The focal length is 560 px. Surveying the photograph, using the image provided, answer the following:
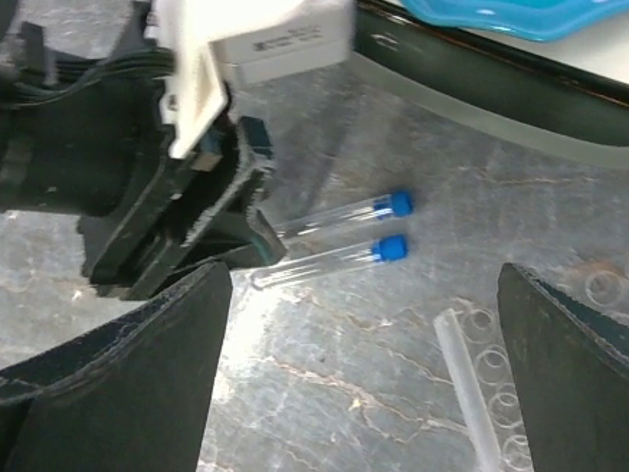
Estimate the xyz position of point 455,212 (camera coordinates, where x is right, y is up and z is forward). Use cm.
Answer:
(7.3, 1.2, 28.4)

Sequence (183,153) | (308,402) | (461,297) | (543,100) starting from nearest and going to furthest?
1. (183,153)
2. (543,100)
3. (461,297)
4. (308,402)

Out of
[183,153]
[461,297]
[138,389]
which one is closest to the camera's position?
[138,389]

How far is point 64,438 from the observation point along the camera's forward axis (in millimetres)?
74

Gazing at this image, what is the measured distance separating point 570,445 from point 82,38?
0.37 m

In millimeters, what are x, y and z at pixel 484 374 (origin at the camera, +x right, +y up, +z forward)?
(84, -68, 275)

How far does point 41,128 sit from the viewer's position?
0.18 metres

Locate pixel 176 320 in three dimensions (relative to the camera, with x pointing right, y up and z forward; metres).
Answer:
(-0.026, -0.016, 0.112)

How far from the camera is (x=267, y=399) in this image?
319mm

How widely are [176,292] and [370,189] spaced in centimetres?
18.9

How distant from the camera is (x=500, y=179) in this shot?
0.905ft

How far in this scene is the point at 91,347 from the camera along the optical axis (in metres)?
0.10

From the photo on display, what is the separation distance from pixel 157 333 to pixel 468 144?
0.713 feet

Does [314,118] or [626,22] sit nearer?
[626,22]

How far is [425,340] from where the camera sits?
0.29 meters

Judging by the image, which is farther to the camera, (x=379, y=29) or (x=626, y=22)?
(x=379, y=29)

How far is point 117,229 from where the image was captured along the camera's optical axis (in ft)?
0.68

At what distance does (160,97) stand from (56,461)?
0.14m

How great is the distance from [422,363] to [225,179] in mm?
151

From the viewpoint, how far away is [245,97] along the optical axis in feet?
1.07

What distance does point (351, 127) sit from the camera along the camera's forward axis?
30.4 cm

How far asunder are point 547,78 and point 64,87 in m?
0.20

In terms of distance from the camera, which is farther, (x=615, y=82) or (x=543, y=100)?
(x=543, y=100)
